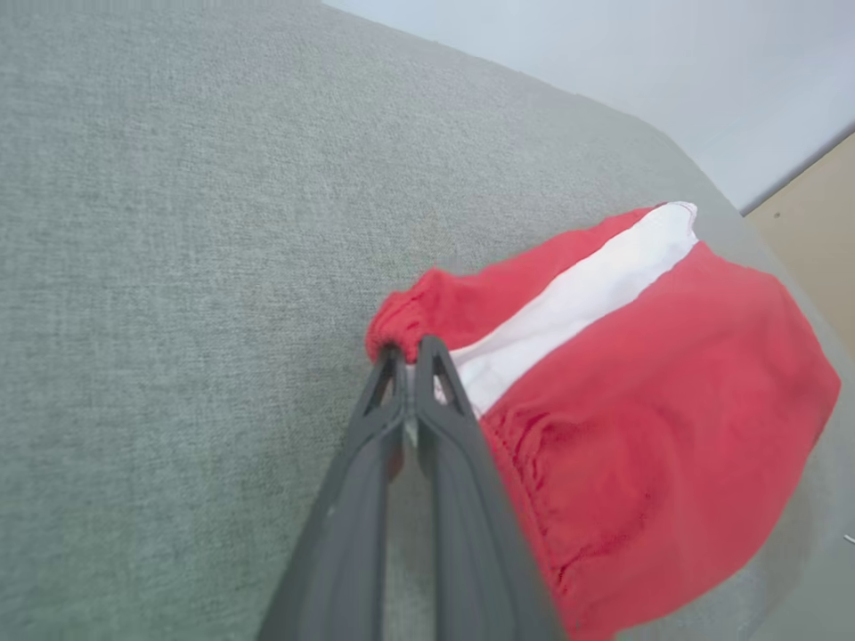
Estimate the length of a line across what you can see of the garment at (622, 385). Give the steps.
Real size: about 17.4 cm
Endpoints: (527, 252), (747, 559)
Size in the image = sqrt((747 - 527)^2 + (559 - 252)^2) = 378 px
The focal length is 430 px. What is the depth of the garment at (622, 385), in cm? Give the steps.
Depth = focal length * real size / size in the image = 430 * 17.4 / 378 = 19.8 cm
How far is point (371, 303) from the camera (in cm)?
17.0
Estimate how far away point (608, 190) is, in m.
0.33
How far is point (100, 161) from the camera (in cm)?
14.6
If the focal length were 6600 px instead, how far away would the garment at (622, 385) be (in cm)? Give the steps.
Depth = focal length * real size / size in the image = 6600 * 17.4 / 378 = 303.8 cm
